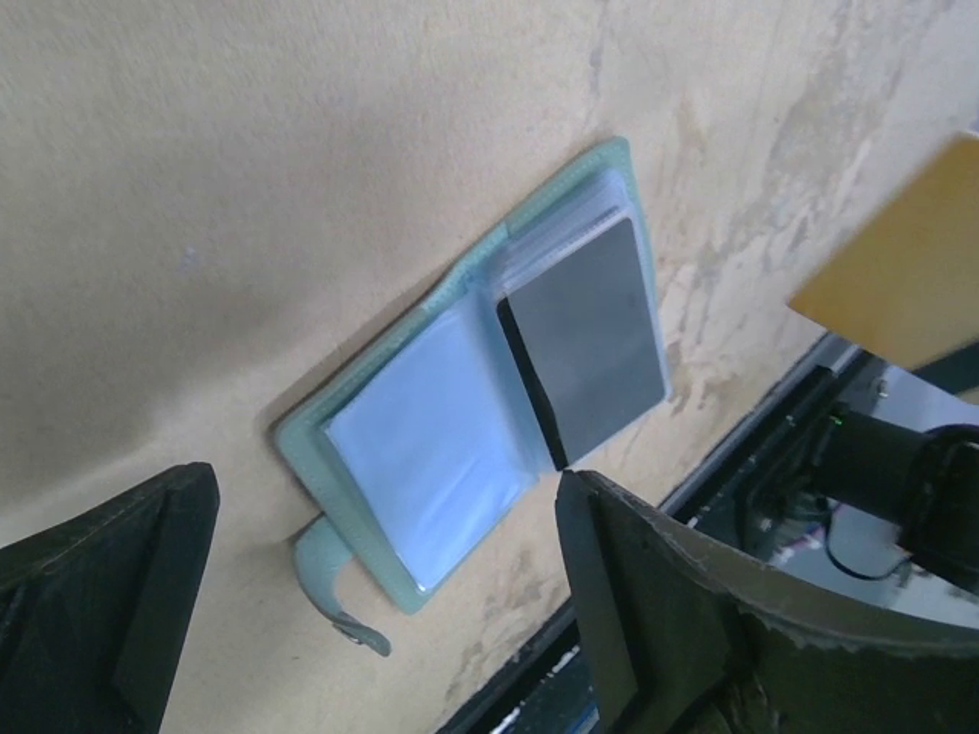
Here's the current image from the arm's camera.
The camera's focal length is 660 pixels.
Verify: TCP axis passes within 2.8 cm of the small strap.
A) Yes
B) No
B) No
